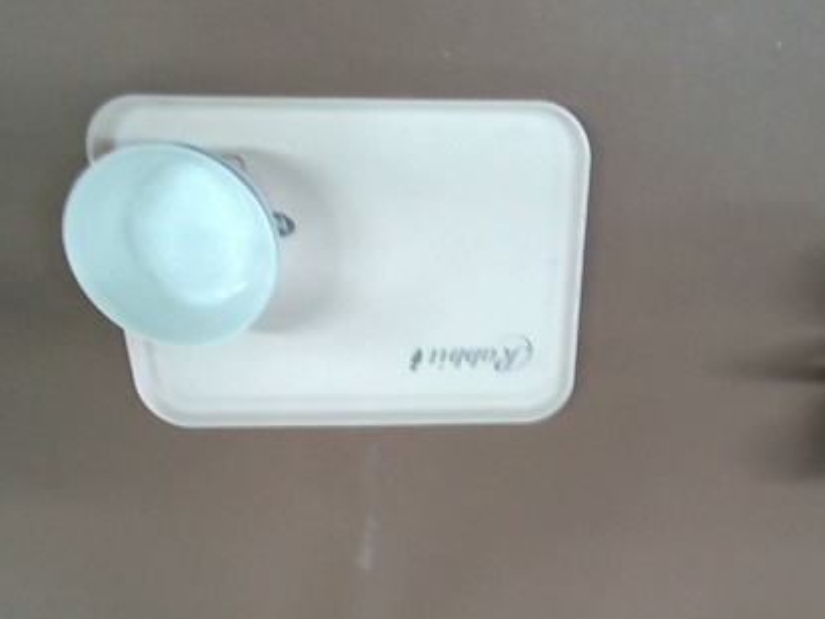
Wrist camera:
For a two-finger grasp, how wide is the white bowl?
Roughly 118mm.
What's the distance from my viewpoint to the white bowl?
Roughly 480mm.
